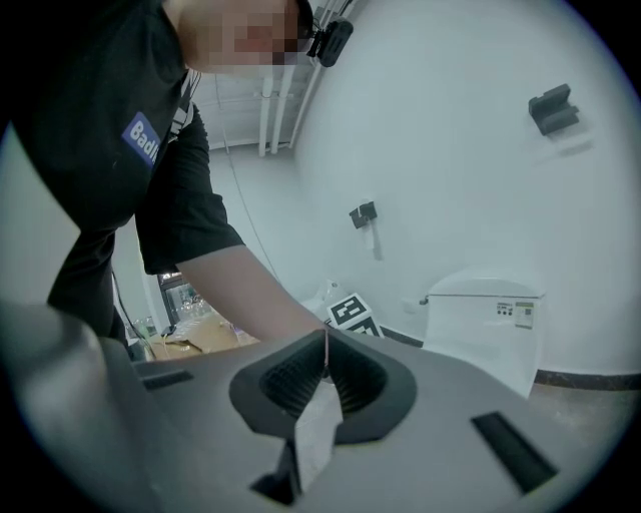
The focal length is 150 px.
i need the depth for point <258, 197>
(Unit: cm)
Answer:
I'd say 181.6 cm.
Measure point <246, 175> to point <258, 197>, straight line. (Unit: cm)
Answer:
They're about 39.6 cm apart.
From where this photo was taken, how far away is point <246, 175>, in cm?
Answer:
Roughly 179.7 cm from the viewpoint.
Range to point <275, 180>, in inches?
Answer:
Approximately 75.6 in.
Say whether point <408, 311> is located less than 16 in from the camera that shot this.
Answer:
nope
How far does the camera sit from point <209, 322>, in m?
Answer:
Somewhere near 0.904 m.
